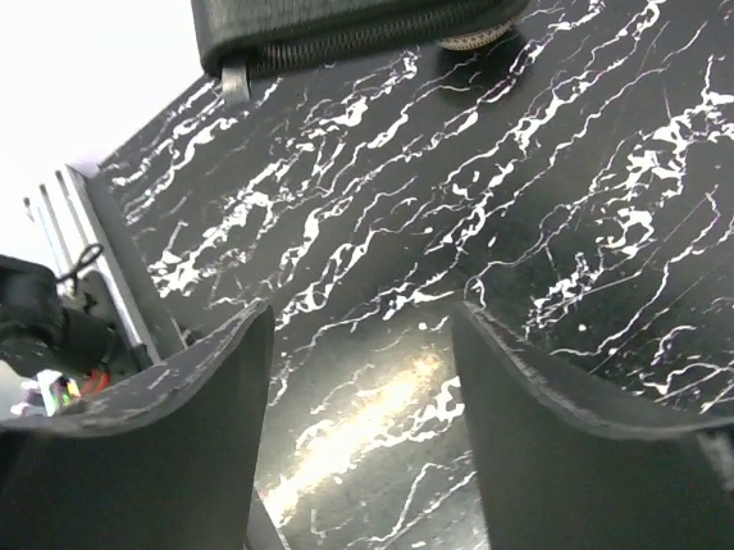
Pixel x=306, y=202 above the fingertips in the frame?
yes

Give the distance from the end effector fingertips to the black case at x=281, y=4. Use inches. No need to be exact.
3

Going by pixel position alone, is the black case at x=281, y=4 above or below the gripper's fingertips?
above

